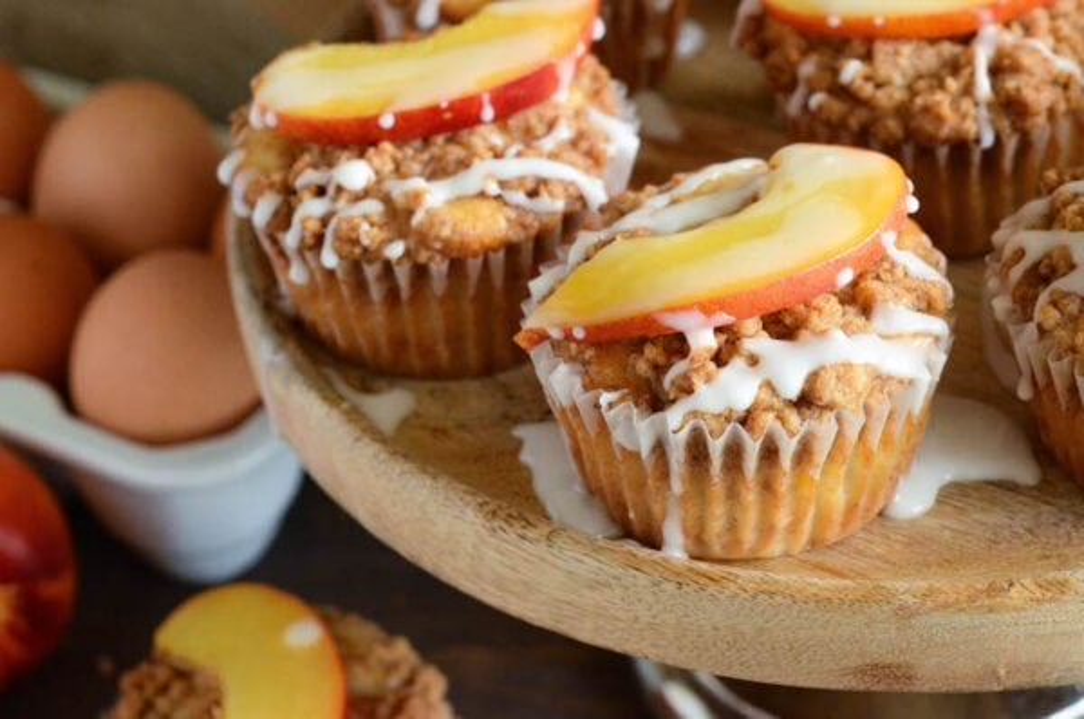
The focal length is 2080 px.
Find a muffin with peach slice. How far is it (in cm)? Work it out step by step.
Position in the image: (745, 351)
Opposite edges: (593, 492), (911, 199)
Apparent size = sqrt((911 - 593)^2 + (492 - 199)^2) = 432 px
Physical size ≈ 7.2 cm
Distance from the camera = focal length * physical size / apparent size = 2080 * 7.2 / 432 = 34.7 cm
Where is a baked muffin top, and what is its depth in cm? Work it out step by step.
Position in the image: (438, 179)
Opposite edges: (235, 212), (633, 150)
Apparent size = sqrt((633 - 235)^2 + (212 - 150)^2) = 403 px
Physical size ≈ 7.4 cm
Distance from the camera = focal length * physical size / apparent size = 2080 * 7.4 / 403 = 38.2 cm
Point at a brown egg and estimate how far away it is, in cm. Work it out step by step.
Position in the image: (161, 351)
Opposite edges: (154, 443), (170, 250)
Apparent size = sqrt((170 - 154)^2 + (443 - 250)^2) = 194 px
Physical size ≈ 4.2 cm
Distance from the camera = focal length * physical size / apparent size = 2080 * 4.2 / 194 = 45.0 cm
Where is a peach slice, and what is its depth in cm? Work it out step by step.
Position in the image: (738, 253)
Opposite edges: (517, 340), (907, 185)
Apparent size = sqrt((907 - 517)^2 + (340 - 185)^2) = 420 px
Physical size ≈ 6.9 cm
Distance from the camera = focal length * physical size / apparent size = 2080 * 6.9 / 420 = 34.2 cm
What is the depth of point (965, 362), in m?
0.387
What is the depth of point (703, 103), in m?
0.465
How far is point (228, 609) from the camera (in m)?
0.421
